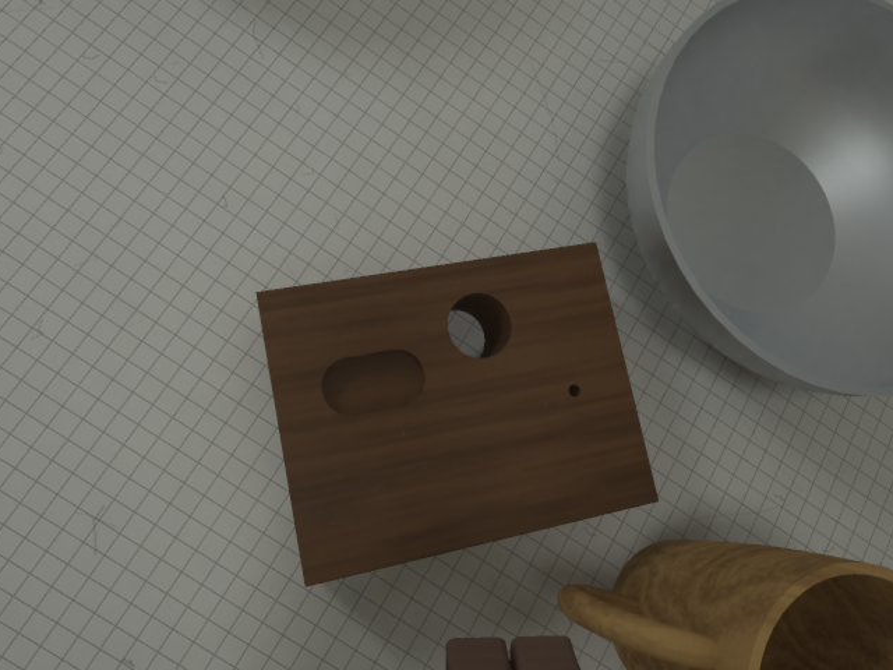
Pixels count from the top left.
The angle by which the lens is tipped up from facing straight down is 17 deg.
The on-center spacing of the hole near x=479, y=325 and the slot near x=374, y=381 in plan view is 1.7 inches.
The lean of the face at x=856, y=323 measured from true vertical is 53 deg.
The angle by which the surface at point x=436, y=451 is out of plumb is 90 deg.
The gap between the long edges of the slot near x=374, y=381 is 0.8 inches.
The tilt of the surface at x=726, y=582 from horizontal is 88 deg.
